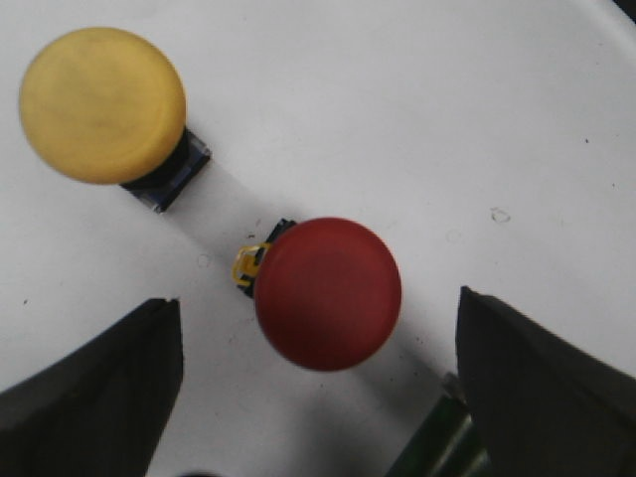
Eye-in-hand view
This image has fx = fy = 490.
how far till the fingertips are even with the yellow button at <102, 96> That'd be 2.2 centimeters.
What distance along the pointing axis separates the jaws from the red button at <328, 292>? Roughly 1.1 centimeters.
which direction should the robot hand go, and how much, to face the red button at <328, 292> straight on About 0.3 centimeters to the right and 1.1 centimeters up.
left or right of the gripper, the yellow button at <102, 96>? Left, that's it.
